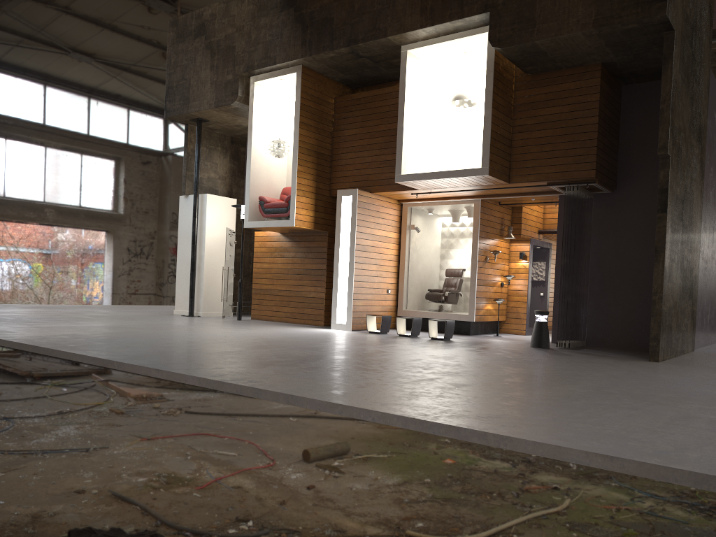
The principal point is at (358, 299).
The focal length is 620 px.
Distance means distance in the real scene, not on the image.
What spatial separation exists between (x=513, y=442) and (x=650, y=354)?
6.67 m

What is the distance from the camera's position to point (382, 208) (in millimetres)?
14135

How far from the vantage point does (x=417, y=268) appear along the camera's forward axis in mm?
15161

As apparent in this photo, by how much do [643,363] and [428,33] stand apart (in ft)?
23.0

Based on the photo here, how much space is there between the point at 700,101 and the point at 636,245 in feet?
9.35

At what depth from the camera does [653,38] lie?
972 cm

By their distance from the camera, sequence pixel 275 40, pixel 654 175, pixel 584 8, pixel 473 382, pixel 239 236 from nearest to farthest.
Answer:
1. pixel 473 382
2. pixel 584 8
3. pixel 654 175
4. pixel 275 40
5. pixel 239 236

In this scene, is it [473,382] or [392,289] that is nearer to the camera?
[473,382]

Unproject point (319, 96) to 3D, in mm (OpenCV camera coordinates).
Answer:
(-877, -4595, 13997)

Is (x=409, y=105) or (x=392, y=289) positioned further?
(x=392, y=289)

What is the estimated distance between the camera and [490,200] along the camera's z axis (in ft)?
45.8

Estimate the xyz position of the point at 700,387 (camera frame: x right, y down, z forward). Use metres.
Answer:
(3.88, 0.99, 7.02)

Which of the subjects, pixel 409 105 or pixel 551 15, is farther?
pixel 409 105

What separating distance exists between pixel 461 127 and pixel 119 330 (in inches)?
317

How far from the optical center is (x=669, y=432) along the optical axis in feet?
14.7

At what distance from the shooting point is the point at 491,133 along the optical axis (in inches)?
437

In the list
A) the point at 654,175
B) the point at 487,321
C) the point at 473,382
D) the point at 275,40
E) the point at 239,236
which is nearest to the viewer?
the point at 473,382

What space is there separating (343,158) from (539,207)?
5178 millimetres

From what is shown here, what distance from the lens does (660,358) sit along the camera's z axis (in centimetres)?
972

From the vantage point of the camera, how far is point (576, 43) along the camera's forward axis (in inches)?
397

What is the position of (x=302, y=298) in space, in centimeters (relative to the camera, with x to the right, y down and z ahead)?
(-134, -3, 1493)

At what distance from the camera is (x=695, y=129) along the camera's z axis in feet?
36.8

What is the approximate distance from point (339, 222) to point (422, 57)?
378cm
